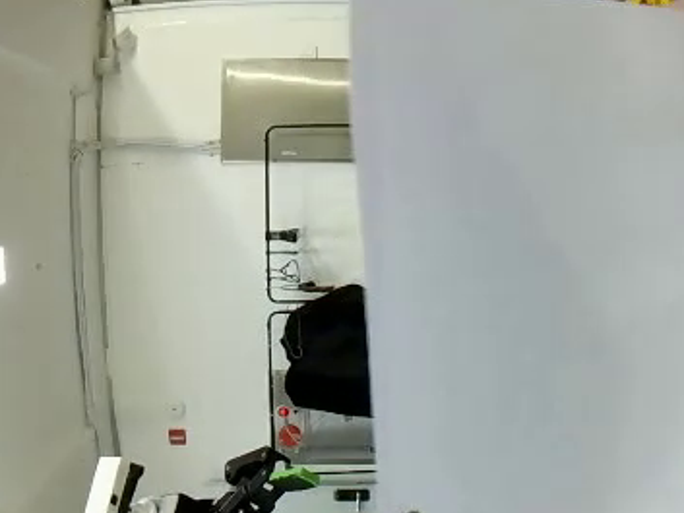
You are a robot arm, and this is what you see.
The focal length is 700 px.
| shallower of point x=343, y=504 and point x=47, y=163 | point x=47, y=163 |
| shallower of point x=39, y=442 and point x=202, y=182 | point x=39, y=442 |
| point x=138, y=213 depth from viewpoint (metres) | 4.32 |
